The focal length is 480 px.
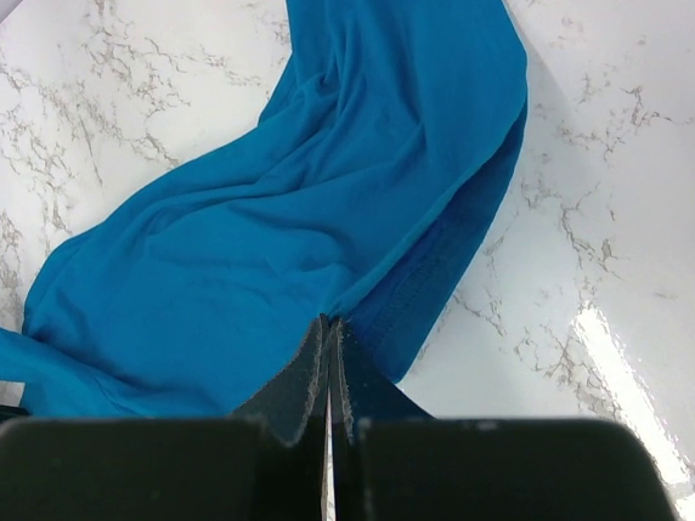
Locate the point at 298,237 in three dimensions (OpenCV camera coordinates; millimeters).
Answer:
(-37, -17, 357)

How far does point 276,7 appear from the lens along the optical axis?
1.321ft

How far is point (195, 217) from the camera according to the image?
391 mm

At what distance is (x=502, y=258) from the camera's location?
1.044 feet

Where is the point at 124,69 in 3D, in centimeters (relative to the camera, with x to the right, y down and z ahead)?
(-22.4, -19.2, 47.0)

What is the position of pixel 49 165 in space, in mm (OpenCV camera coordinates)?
(-324, -103, 506)

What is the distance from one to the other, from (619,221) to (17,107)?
61.7 cm

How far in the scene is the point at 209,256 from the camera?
395mm

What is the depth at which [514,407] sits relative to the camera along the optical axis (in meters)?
0.309

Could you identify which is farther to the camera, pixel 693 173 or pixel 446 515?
pixel 693 173

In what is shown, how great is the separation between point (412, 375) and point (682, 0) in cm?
28.7

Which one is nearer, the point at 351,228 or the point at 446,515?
the point at 446,515

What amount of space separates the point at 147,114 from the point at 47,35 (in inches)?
7.61

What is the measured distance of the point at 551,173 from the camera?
310 mm

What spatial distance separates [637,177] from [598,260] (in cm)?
5.5

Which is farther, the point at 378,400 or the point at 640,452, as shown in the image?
the point at 378,400

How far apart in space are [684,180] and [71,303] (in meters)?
0.503

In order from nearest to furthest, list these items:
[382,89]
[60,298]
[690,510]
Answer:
[690,510], [382,89], [60,298]

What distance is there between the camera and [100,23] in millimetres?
489

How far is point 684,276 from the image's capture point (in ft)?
0.912

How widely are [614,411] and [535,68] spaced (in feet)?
0.735

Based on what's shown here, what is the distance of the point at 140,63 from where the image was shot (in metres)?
0.462

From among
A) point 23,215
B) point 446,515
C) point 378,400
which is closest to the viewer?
point 446,515
